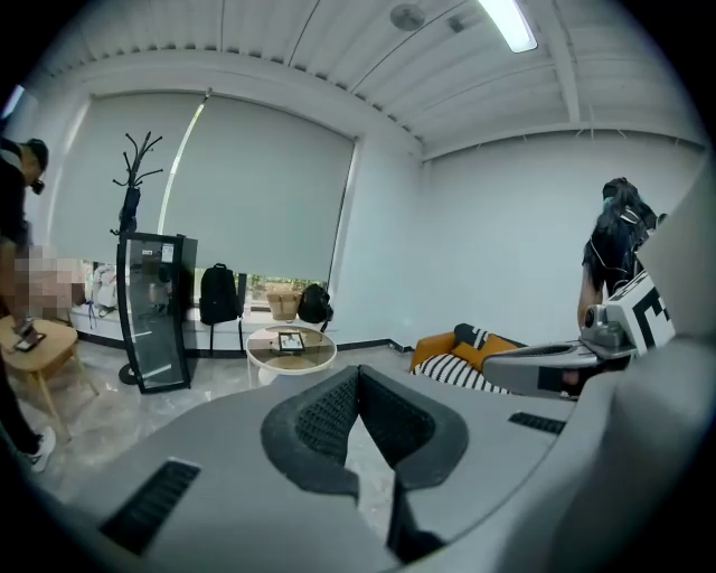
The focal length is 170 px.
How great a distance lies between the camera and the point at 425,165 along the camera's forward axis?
218.9cm

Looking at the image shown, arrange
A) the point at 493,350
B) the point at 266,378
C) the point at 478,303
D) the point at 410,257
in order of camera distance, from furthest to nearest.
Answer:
the point at 410,257 > the point at 478,303 > the point at 493,350 > the point at 266,378

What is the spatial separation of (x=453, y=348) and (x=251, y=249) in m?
2.284

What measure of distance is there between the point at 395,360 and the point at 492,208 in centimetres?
213.2

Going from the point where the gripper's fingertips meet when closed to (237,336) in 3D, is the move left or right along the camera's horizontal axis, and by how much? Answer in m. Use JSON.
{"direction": "left", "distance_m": 1.117}

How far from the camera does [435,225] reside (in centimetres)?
207.2

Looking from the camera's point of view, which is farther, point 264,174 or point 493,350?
point 264,174

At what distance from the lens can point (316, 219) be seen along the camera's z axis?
5.908ft

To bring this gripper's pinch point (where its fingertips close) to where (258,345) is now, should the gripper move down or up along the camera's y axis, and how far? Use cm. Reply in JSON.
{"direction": "down", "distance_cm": 36.6}

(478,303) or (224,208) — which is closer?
(224,208)

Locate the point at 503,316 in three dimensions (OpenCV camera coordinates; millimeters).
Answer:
(1489, 343, 1380)

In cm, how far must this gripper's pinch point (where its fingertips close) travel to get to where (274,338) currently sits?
111.9

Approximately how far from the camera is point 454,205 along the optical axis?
187.3cm

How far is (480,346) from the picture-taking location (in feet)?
4.494

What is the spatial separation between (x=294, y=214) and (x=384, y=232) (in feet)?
3.505

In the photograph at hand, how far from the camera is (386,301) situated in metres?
2.235

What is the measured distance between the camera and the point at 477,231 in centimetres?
165.5

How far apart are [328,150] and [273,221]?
3.541ft

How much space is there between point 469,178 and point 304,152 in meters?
2.002

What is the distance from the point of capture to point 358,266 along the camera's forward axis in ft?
6.303

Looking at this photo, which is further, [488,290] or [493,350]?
[488,290]

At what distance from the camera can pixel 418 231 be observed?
226.6cm

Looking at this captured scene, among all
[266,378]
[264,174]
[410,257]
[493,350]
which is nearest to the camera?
[266,378]

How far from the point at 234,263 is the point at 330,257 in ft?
3.388

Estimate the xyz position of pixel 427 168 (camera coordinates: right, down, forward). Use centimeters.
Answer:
(108.0, -172.6, 217.4)

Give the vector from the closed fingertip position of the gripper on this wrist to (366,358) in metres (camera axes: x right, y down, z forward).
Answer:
(0.110, 0.864, 1.818)

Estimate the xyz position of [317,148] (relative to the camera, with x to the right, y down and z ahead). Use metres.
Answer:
(-0.453, -1.546, 1.629)
